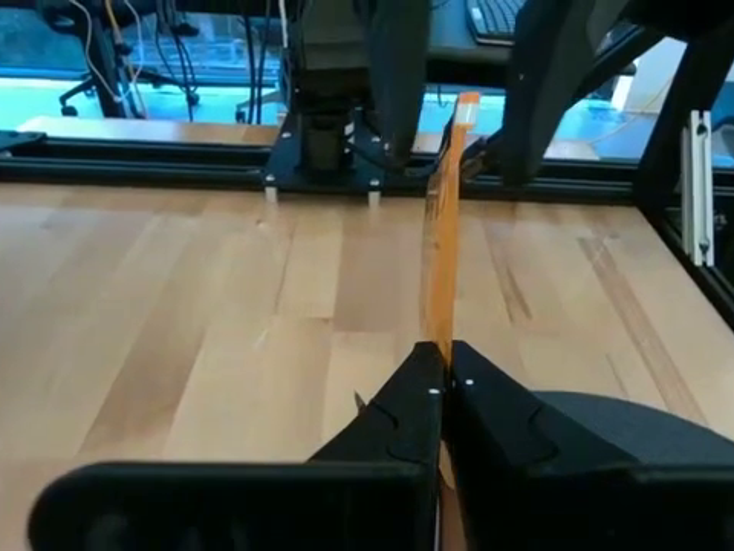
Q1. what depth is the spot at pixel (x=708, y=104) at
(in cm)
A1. Maybe 45.8 cm.

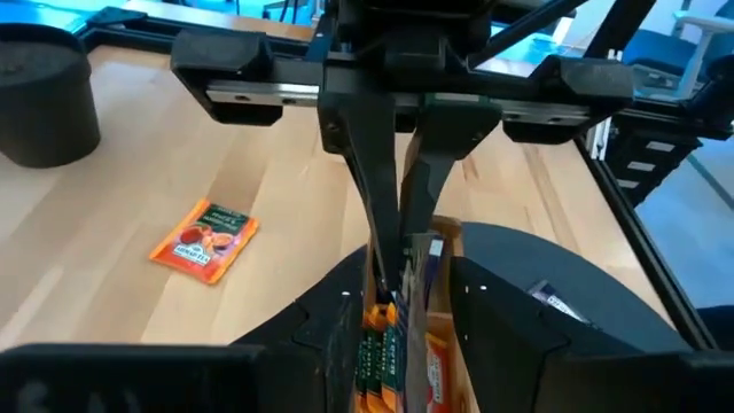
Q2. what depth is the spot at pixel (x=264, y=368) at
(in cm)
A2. Maybe 3.6 cm.

